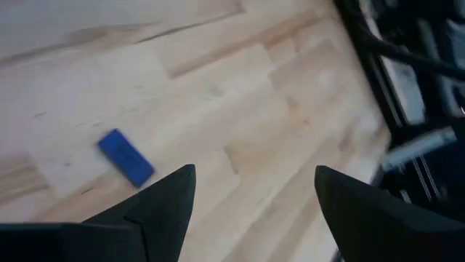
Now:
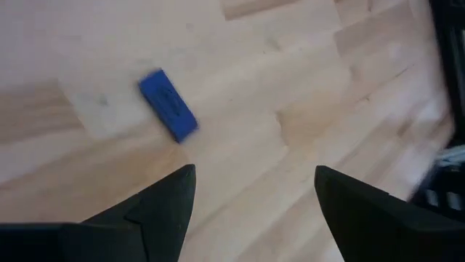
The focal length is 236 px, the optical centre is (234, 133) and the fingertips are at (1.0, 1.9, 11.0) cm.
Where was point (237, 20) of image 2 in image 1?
[181, 77]
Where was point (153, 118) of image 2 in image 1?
[113, 169]
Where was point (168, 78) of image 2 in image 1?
[122, 135]
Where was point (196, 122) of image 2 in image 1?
[151, 167]
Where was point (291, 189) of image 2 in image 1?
[249, 211]
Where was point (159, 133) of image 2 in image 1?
[119, 181]
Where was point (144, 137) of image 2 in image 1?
[106, 187]
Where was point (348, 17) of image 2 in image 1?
[279, 58]
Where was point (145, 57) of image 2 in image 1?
[101, 121]
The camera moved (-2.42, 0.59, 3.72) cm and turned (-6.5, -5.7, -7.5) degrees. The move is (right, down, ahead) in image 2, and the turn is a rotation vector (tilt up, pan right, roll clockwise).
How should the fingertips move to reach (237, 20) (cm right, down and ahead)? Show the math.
Same point in image 1: (181, 77)
Lens distortion: small
With the camera's turn undone = (181, 77) rotated by (6.5, 5.7, 7.5) degrees = (213, 44)
Disparity in x = 213 - 237 = -24 px
Pixels from centre = 213 - 234 = -21 px
Depth = (focal length · move right - pixels from centre · move ahead) / disparity = (236 · (-2.42) - (-21) · 3.72) / (-24) = (-571.12 - (-78.12)) / (-24) = -493 / (-24) = 20.5 cm
Right of the camera = (x - centre x) · depth / focal length = (237 - 234) · 20.5 / 236 = 0.3 cm
Down from the camera = (y - centre y) · depth / focal length = (20 - 133) · 20.5 / 236 = -9.8 cm
From the fingertips = (right, down, depth) - fingertips = (0.3, -9.8, 20.5) - (1.0, 1.9, 11.0) = (-0.7, -11.7, 9.5) cm
Between the fingers? no
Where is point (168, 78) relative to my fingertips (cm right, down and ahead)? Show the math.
Same point in image 1: (122, 135)
Lens distortion: small
With the camera's turn undone = (122, 135) rotated by (6.5, 5.7, 7.5) degrees = (151, 96)
Disparity in y = 96 - 78 = 18 px
Pixels from centre = 96 - 133 = -37 px
Depth = (focal length · move down - pixels from centre · move ahead) / disparity = (236 · 0.59 - (-37) · 3.72) / 18 = (139.24 - (-137.64)) / 18 = 276.88 / 18 = 15.4 cm
Right of the camera = (x - centre x) · depth / focal length = (168 - 234) · 15.4 / 236 = -4.3 cm
Down from the camera = (y - centre y) · depth / focal length = (78 - 133) · 15.4 / 236 = -3.6 cm
From the fingertips = (right, down, depth) - fingertips = (-4.3, -3.6, 15.4) - (1.0, 1.9, 11.0) = (-5.3, -5.5, 4.4) cm
Between the fingers? no
